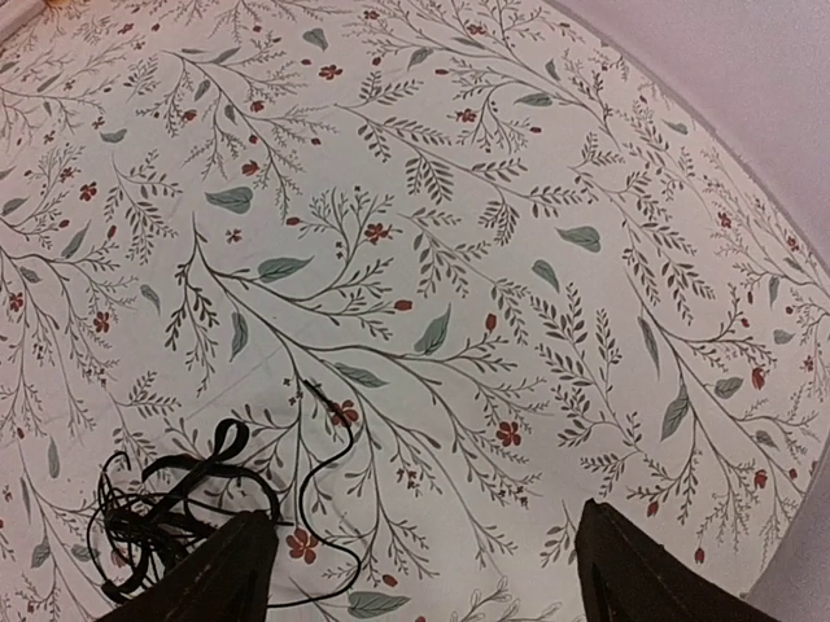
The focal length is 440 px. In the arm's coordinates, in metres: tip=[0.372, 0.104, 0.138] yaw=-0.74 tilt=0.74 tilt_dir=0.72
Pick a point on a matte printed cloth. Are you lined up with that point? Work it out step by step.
Matte printed cloth: at (433, 210)
Spot straight below the gripper: (397, 482)
Error right in the picture ≈ 0.023 m
Error up in the picture ≈ 0.158 m
Picture right, in the arm's axes = (cos(yaw), sin(yaw)) = (cos(-0.74), sin(-0.74)) = (0.738, -0.674)
Picture up, in the arm's axes = (-sin(yaw), cos(yaw)) = (0.674, 0.738)
Move = error right · picture right + error up · picture up = 0.023 · (0.738, -0.674) + 0.158 · (0.674, 0.738) = (0.123, 0.101) m
Target = tip + move = (0.372, 0.104) + (0.123, 0.101) = (0.495, 0.205) m
Length of the move = √(0.123² + 0.101²) = 0.159 m
Lined up (within 0.02 m)? 0.159 ≥ 0.02, so no
